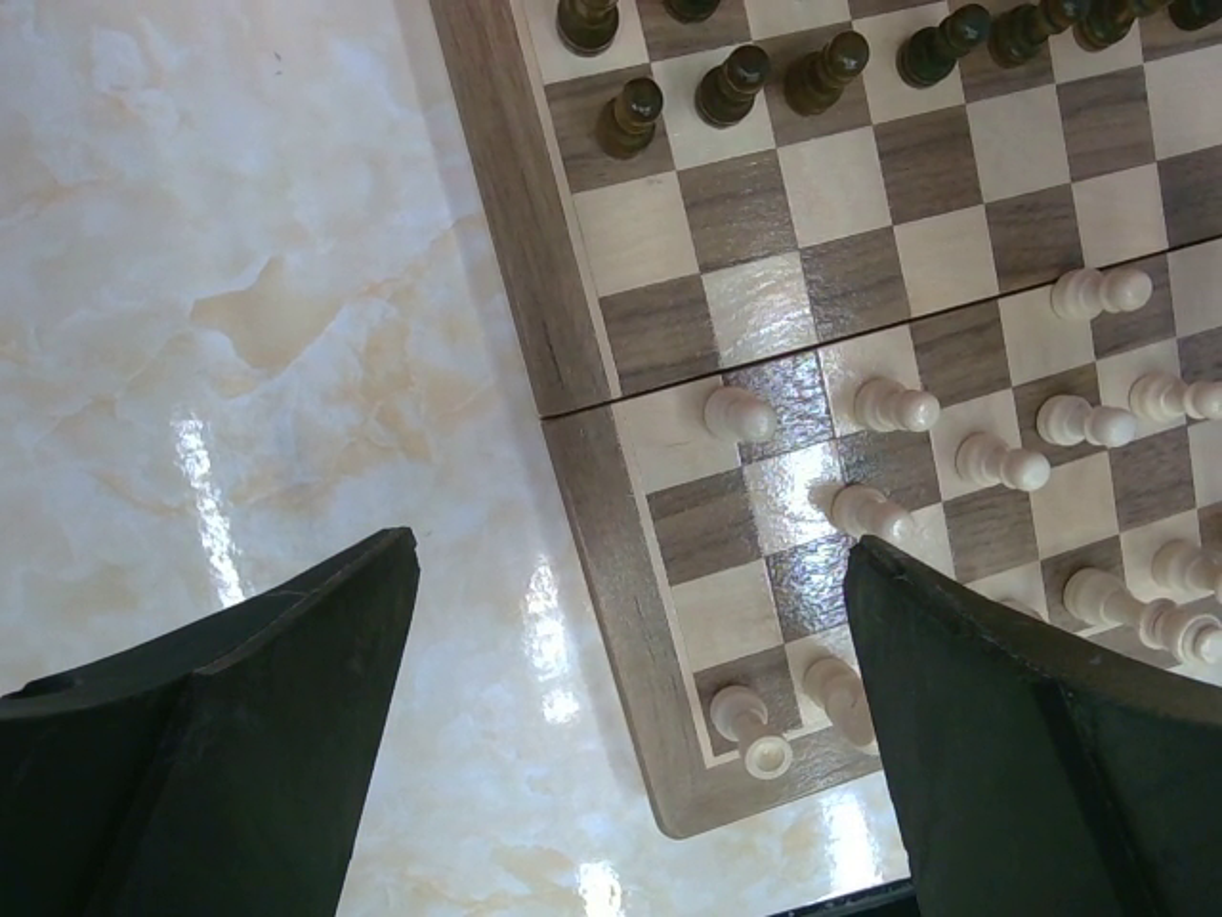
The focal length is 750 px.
If only the left half of the picture were kept, would the pale pawn at (986, 463) be cropped out?
=> Yes.
The dark pawn at (816, 77) would vanish from the frame earliest under a pan in which direction, left or right?
=> Left.
